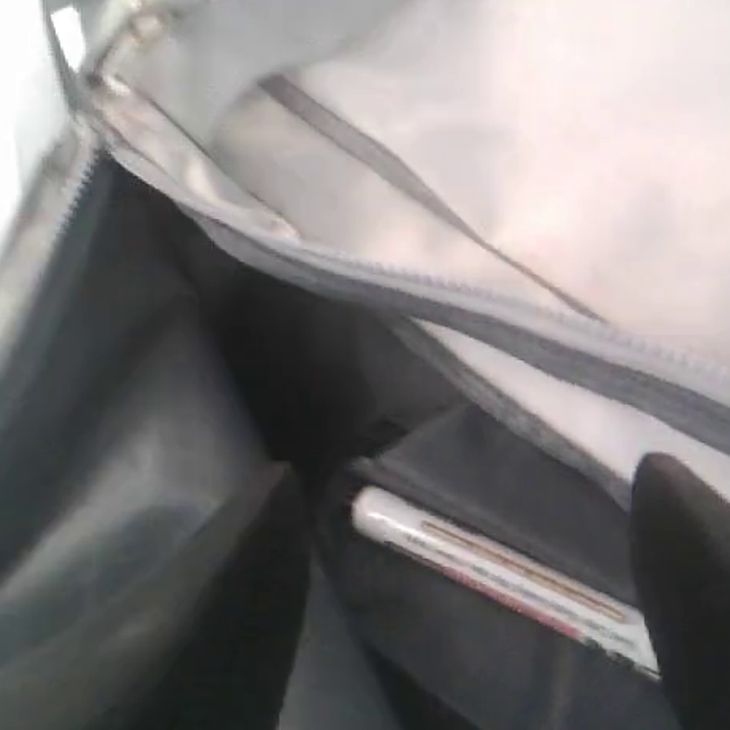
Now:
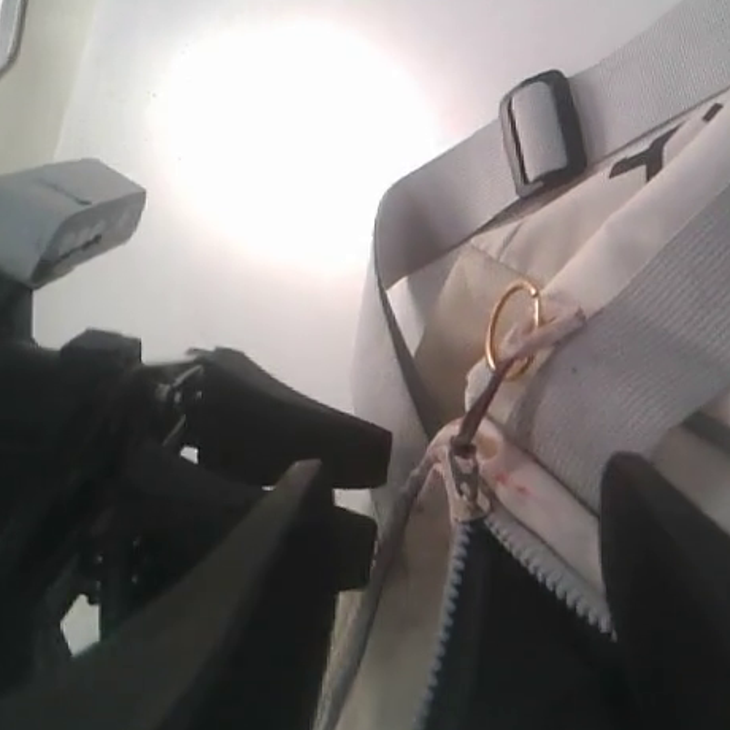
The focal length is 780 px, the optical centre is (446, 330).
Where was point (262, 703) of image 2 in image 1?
on the gripper
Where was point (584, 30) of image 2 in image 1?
out of view
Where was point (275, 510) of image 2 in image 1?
on the gripper
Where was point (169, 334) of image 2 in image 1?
out of view
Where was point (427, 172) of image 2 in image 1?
out of view
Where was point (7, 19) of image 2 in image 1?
out of view
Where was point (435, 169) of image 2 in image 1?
out of view
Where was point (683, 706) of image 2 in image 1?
on the gripper
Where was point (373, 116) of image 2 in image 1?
out of view
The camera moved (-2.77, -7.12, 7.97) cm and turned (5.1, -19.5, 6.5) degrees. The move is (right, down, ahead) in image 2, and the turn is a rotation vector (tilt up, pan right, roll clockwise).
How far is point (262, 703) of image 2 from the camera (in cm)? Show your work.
Match in image 1: it moves with the camera, so can't triangulate
Depth by eye ≈ 8.2 cm
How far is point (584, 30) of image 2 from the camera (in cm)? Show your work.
Match in image 1: out of view, so can't triangulate
Depth by eye ≈ 30.4 cm
